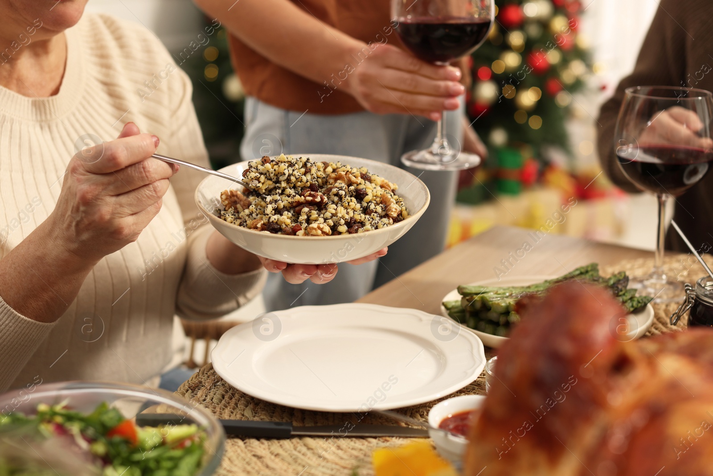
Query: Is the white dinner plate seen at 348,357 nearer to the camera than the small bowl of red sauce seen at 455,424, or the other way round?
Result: the small bowl of red sauce
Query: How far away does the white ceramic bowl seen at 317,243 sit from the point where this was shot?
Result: about 33.9 in
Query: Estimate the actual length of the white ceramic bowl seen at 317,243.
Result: about 7.7 in
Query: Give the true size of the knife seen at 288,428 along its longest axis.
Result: about 9.6 in
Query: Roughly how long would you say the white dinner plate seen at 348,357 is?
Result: about 10.1 in
